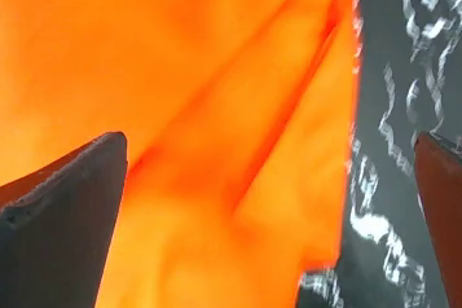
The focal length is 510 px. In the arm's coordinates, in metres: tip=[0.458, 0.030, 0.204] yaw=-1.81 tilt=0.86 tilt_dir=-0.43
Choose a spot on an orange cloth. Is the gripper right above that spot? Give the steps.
Orange cloth: at (23, 31)
Spot straight below the gripper: (211, 100)
Gap right in the picture ≈ -0.112 m
Gap up in the picture ≈ 0.045 m
Picture right, in the arm's axes = (cos(yaw), sin(yaw)) = (cos(-1.81), sin(-1.81)) = (-0.237, -0.972)
Picture up, in the arm's axes = (-sin(yaw), cos(yaw)) = (0.972, -0.237)
Move = gap right × picture right + gap up × picture up = -0.112 × (-0.237, -0.972) + 0.045 × (0.972, -0.237) = (0.070, 0.098) m
Goal = tip + move = (0.458, 0.030) + (0.070, 0.098) = (0.528, 0.128) m
Length of the move = √(0.070² + 0.098²) = 0.120 m
Lined up (within 0.02 m)? 0.120 ≥ 0.02, so no
